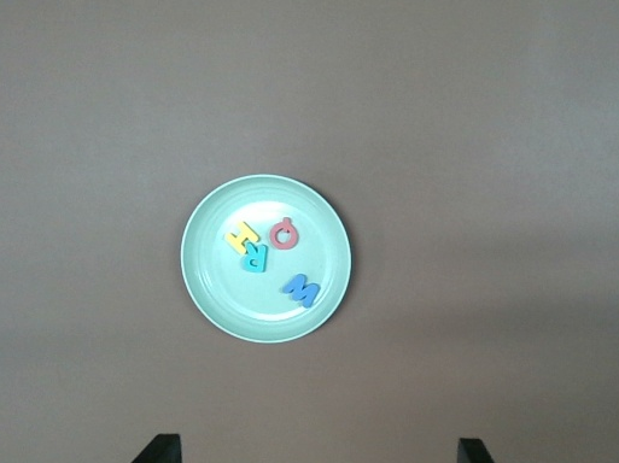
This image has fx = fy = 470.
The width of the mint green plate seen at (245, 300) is 20 cm.
